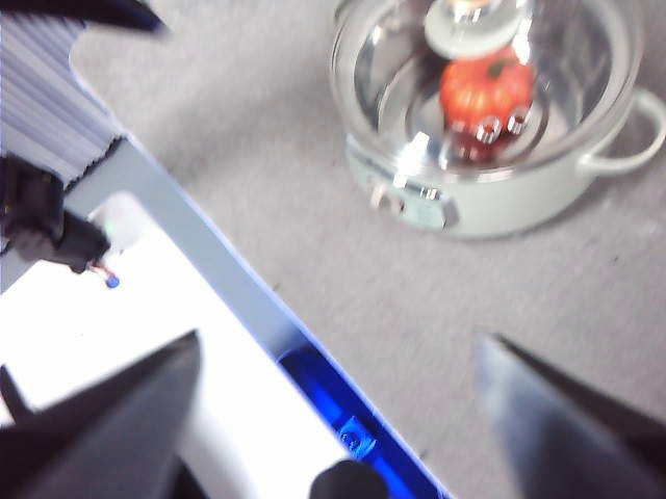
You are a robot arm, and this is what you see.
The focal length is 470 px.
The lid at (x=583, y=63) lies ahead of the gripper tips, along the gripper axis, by 33 centimetres.
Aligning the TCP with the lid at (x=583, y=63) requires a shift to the right.
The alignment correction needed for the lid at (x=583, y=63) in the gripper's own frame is 21 centimetres to the right and 7 centimetres up.
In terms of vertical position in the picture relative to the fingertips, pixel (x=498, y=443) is further down.
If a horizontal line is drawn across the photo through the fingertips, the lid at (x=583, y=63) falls above it.
